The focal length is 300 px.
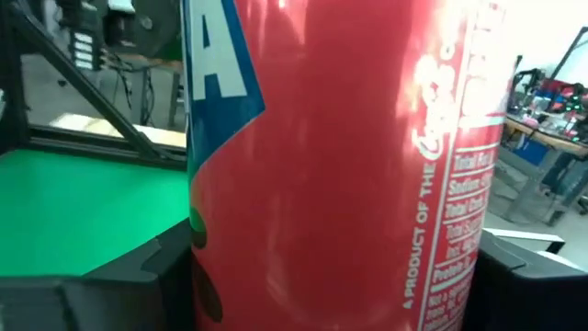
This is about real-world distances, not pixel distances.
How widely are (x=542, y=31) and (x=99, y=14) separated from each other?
4127 mm

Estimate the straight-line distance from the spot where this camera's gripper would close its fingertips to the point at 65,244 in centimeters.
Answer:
40.9

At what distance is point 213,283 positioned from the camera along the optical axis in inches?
2.37

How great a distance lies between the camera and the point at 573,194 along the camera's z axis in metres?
2.887

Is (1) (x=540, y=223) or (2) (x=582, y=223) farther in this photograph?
(2) (x=582, y=223)

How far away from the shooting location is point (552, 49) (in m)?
3.023

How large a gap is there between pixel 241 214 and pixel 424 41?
42mm

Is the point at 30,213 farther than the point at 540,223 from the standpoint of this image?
No

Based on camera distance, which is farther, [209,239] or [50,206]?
[50,206]

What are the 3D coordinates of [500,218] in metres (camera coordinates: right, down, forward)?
(1.935, 0.501, 2.747)

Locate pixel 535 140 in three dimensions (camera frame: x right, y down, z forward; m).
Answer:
(2.195, -0.219, 2.664)

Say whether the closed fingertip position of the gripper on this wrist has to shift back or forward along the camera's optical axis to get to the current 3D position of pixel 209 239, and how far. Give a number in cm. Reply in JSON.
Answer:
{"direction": "back", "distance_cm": 5.0}

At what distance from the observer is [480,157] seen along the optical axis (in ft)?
0.182

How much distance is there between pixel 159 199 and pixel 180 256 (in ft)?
1.583

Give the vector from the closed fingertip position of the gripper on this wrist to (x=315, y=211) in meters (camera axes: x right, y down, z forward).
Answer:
(-0.007, -0.011, -0.059)

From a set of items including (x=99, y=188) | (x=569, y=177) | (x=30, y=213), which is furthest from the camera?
(x=569, y=177)

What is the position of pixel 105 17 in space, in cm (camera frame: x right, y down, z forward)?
(-10.2, -8.0, 16.1)

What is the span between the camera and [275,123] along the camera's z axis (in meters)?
0.049

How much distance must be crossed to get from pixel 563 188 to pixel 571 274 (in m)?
3.847

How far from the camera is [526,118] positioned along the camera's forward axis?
2957 millimetres

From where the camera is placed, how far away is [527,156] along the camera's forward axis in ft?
9.327

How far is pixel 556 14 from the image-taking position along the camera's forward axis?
116.92 inches

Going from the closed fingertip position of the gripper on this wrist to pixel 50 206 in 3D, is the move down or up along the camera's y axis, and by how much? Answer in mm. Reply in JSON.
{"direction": "down", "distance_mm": 42}

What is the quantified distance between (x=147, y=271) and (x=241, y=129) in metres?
0.034

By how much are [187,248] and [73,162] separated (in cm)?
59.5

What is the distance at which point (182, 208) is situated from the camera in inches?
19.53

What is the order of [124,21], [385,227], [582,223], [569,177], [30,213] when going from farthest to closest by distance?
[582,223] > [569,177] > [30,213] > [124,21] > [385,227]
